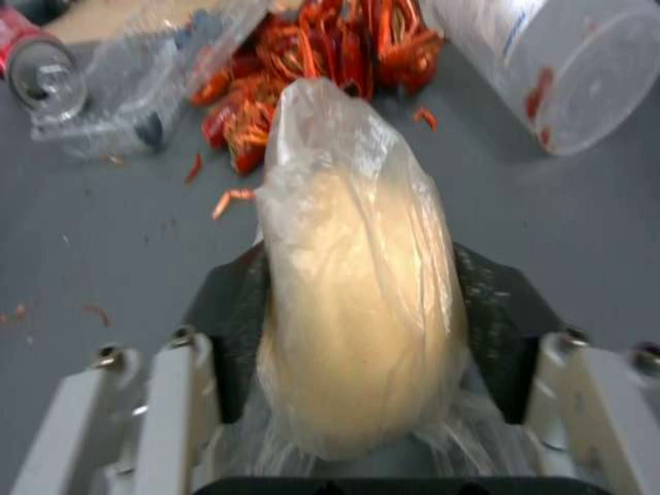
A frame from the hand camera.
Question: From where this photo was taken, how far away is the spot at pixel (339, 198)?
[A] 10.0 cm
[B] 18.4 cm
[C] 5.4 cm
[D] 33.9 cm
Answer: A

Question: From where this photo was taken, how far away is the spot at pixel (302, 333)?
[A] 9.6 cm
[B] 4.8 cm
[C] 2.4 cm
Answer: A

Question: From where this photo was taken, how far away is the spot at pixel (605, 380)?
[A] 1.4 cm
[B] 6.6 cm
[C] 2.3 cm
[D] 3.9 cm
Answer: B

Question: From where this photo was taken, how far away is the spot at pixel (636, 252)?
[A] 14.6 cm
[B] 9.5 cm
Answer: A

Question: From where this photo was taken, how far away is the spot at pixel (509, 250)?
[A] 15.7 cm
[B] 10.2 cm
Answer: A

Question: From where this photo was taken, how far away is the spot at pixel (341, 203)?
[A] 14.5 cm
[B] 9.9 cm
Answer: B

